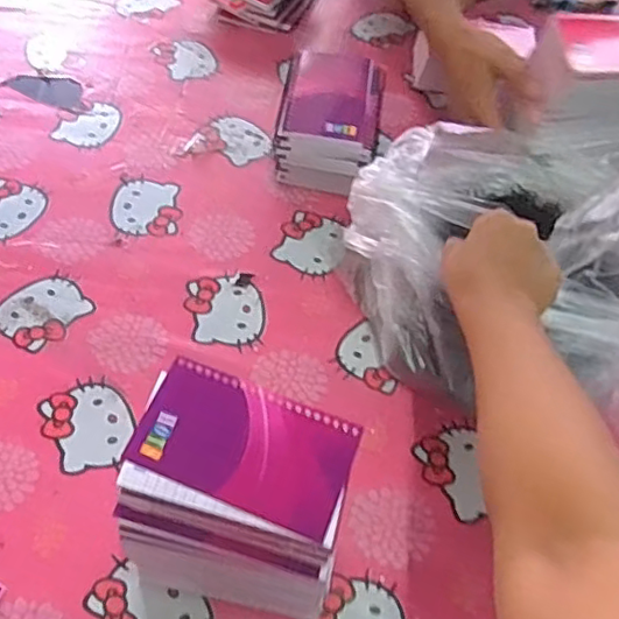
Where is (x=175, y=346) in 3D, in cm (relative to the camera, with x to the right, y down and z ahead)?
(-12.4, 3.5, 60.2)

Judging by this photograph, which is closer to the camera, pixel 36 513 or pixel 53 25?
pixel 36 513

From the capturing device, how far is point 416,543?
1.723 ft

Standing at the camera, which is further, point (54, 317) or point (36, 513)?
point (54, 317)

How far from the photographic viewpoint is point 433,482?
21.89 inches

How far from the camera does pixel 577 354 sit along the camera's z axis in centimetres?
55.5

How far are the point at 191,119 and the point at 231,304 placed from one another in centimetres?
26.8

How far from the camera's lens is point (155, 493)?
388 mm

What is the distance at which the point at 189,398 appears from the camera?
420mm

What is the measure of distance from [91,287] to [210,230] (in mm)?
137

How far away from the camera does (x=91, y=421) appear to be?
0.551m

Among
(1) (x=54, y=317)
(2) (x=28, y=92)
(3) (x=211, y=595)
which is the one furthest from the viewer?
(2) (x=28, y=92)

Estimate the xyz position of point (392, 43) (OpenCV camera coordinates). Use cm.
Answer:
(10.4, -35.0, 92.4)

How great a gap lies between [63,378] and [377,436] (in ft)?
0.909

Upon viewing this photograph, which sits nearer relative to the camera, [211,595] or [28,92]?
[211,595]

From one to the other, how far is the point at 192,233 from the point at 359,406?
249 millimetres

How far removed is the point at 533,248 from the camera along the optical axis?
508mm

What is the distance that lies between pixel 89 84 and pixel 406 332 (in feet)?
1.658

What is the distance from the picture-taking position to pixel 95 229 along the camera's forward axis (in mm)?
676

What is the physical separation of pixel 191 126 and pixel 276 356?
32.3cm

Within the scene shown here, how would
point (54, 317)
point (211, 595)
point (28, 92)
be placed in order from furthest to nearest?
point (28, 92) → point (54, 317) → point (211, 595)

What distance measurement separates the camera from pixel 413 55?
2.934ft

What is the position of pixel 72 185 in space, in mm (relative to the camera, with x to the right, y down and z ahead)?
(-256, -131, 705)
